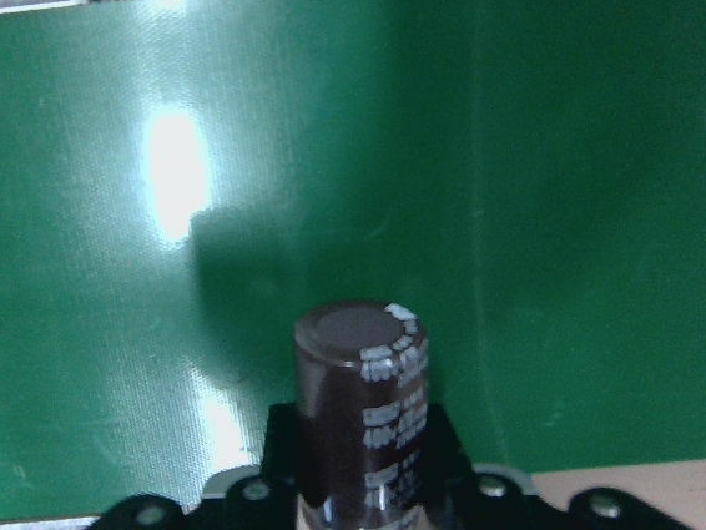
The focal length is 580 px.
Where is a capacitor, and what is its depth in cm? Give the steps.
Location: (361, 349)
Opposite edges: (298, 415), (425, 415)
Apparent size = 425 - 298 = 127 px
Real size: about 2.9 cm
Distance = focal length * real size / apparent size = 580 * 2.9 / 127 = 13.2 cm
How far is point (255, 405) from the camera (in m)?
0.176
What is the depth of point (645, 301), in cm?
17.0
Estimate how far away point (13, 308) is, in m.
0.166
